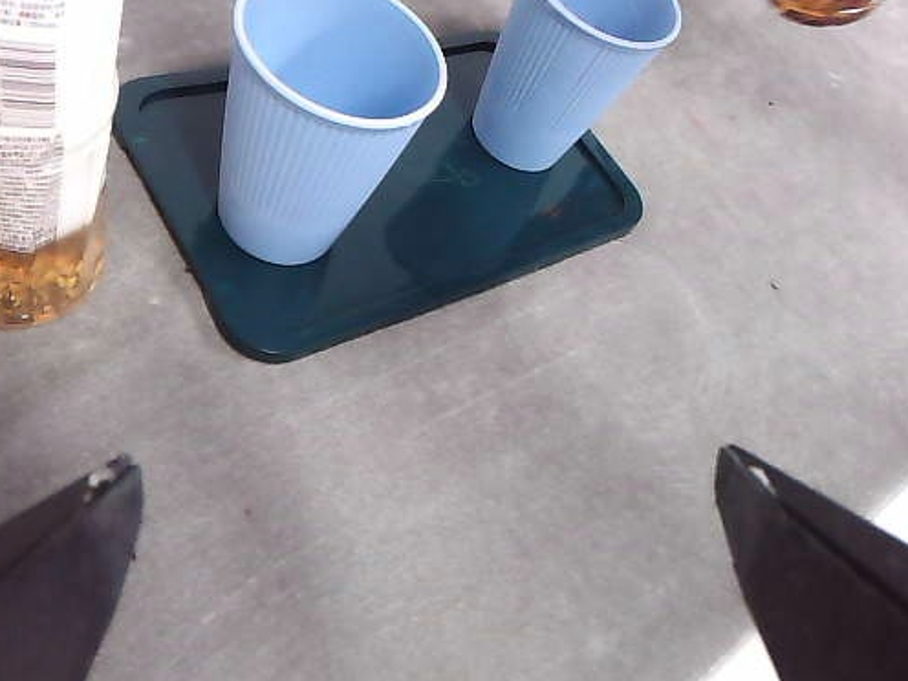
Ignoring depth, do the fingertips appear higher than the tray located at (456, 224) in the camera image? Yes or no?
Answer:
no
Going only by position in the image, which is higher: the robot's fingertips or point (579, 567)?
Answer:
the robot's fingertips
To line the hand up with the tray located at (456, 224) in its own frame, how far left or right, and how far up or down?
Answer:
0.013 meters right, 0.057 meters down
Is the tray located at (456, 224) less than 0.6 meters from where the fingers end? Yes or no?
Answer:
yes
